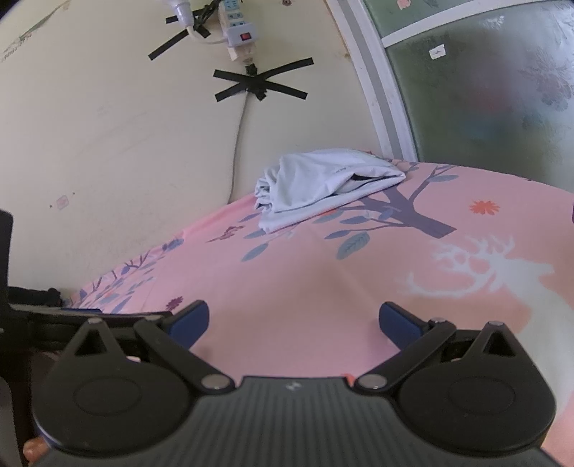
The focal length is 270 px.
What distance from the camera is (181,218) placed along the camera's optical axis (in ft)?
1.838

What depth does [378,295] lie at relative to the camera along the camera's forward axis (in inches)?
7.42

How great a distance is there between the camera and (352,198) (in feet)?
1.220

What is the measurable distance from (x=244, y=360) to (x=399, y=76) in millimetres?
603

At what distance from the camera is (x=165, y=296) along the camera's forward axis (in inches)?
12.54

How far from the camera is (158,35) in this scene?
0.410 meters

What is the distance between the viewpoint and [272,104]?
54.7 centimetres

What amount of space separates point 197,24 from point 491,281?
651mm

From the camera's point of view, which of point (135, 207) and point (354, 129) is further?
point (354, 129)

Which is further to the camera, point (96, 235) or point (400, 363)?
point (96, 235)

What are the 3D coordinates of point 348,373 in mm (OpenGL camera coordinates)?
(32, -79, -140)

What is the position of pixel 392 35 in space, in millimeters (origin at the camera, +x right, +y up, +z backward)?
(208, 432, -416)

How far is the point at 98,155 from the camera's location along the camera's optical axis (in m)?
0.450

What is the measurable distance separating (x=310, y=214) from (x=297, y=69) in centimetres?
39.6

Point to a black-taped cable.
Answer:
(237, 143)

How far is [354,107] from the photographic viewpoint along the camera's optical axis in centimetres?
60.3

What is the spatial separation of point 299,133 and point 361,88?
21.3cm

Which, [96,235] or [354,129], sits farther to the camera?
[354,129]
